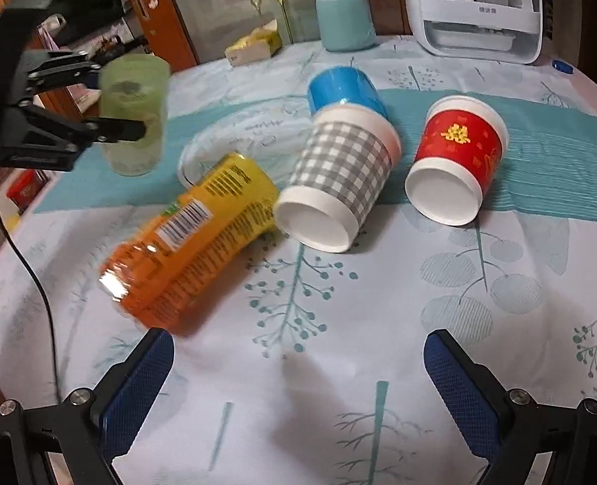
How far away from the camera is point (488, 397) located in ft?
0.222

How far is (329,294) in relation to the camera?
0.205 meters

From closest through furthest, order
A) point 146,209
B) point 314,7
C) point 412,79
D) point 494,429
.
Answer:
point 494,429 → point 146,209 → point 412,79 → point 314,7

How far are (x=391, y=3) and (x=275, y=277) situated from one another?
0.816 meters

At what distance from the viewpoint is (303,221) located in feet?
0.696

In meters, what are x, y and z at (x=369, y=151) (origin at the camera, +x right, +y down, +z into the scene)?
(0.049, -0.064, 0.202)

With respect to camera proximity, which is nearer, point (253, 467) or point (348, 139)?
point (253, 467)

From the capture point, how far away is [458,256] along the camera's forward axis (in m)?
0.198

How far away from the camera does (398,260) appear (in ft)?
0.684

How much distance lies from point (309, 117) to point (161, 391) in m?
0.353

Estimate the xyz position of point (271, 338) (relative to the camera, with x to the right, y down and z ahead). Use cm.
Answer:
(-1.8, 6.3, 19.2)

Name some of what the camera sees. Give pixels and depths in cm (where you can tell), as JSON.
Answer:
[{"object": "green cup", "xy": [133, 113], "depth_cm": 18.7}, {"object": "teal canister", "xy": [345, 23], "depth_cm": 51.4}, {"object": "black cable", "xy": [39, 285]}, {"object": "blue cup", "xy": [343, 90], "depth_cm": 27.2}, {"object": "orange snack package", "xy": [192, 241], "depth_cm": 19.1}, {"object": "red cup", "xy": [459, 167], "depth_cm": 17.6}]

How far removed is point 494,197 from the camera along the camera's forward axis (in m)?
0.223

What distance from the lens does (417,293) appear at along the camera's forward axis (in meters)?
0.188

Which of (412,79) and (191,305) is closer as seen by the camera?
(191,305)

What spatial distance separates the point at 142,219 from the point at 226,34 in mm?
770

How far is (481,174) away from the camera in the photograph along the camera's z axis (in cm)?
17.9

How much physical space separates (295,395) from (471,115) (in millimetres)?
233
